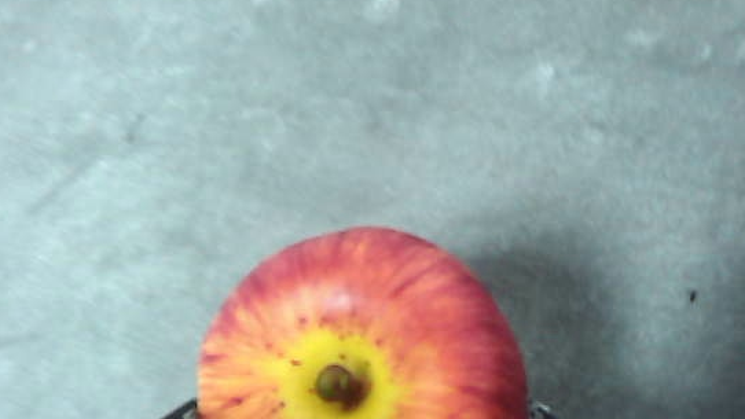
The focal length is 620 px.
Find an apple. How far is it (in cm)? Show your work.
Position in the image: (364, 414)
Edges: (197, 408), (526, 393)
Size in pixels = √((526 − 197)² + (408 − 393)²) = 329 px
Real size ≈ 6.2 cm
Depth = focal length × real size ÷ size in pixels = 620 × 6.2 ÷ 329 = 11.7 cm
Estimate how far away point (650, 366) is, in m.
0.16
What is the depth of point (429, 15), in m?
0.23
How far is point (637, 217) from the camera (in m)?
0.17
